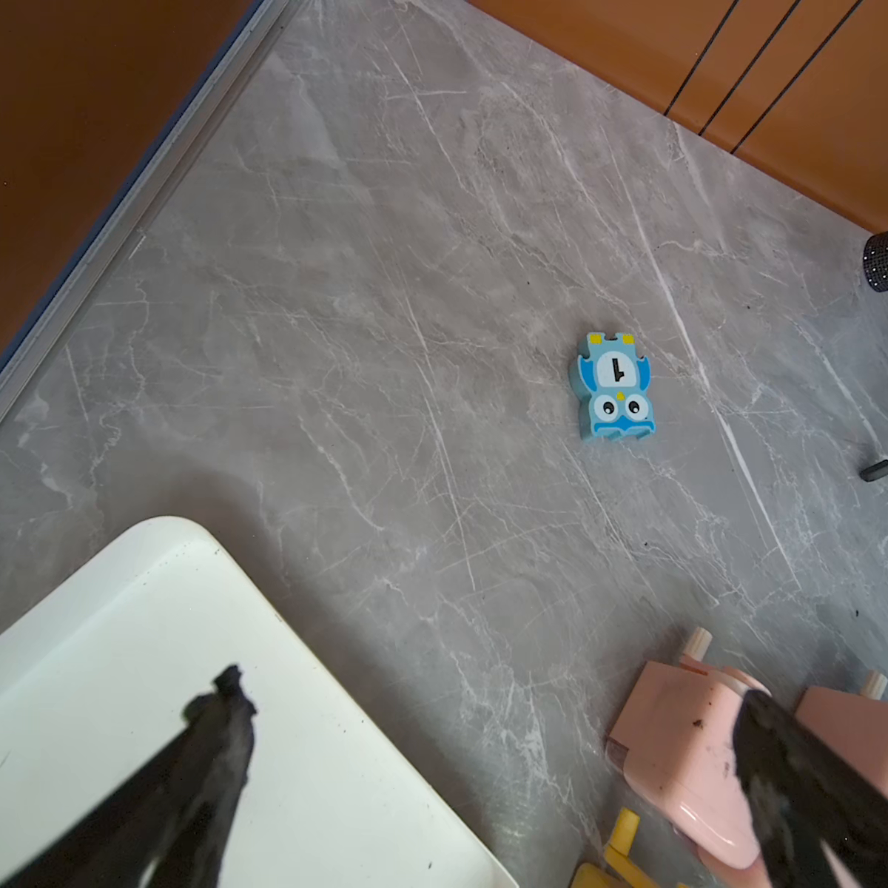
Operator: Does the blue owl block at pixel (610,377) fit in 30 millimetres of space side to side? Return a boolean.
Robot: false
